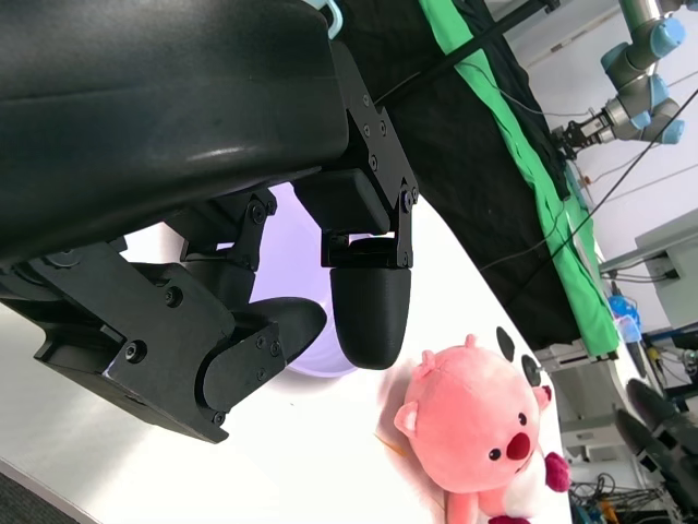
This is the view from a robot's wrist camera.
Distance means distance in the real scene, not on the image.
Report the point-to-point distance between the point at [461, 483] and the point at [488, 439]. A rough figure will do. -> 4 centimeters
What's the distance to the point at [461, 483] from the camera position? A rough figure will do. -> 33 centimeters
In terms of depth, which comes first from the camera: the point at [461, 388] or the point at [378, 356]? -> the point at [378, 356]
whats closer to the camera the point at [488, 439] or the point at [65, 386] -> the point at [65, 386]
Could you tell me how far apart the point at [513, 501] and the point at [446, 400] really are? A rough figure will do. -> 11 centimeters
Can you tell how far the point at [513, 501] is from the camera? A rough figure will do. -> 36 centimeters
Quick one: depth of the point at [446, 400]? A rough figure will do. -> 33 centimeters
